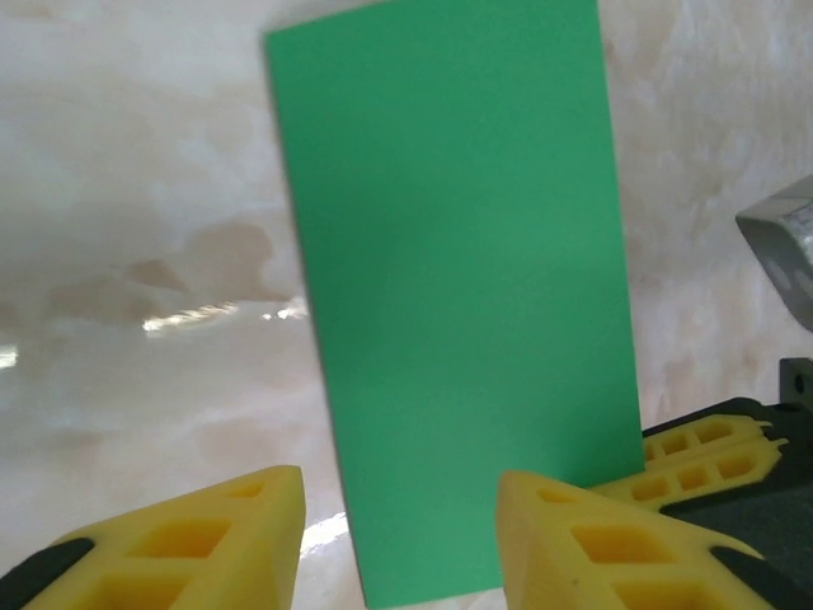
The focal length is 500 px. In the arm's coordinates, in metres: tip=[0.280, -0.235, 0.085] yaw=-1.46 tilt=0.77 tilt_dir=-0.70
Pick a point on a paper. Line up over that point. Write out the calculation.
Paper: at (457, 292)
Where the gripper would land: (266, 428)
Offset right in the image ≈ 0.045 m
Offset up in the image ≈ 0.042 m
Image right, in the arm's axes = (cos(yaw), sin(yaw)) = (cos(-1.46), sin(-1.46)) = (0.111, -0.994)
Image up, in the arm's axes = (-sin(yaw), cos(yaw)) = (0.994, 0.111)
Move = offset right × image right + offset up × image up = 0.045 × (0.111, -0.994) + 0.042 × (0.994, 0.111) = (0.047, -0.040) m
New position = tip + move = (0.280, -0.235) + (0.047, -0.040) = (0.327, -0.275) m
Length of the move = √(0.047² + (-0.040)²) = 0.062 m
Lined up to begin with (within 0.02 m)? 0.062 ≥ 0.02, so no
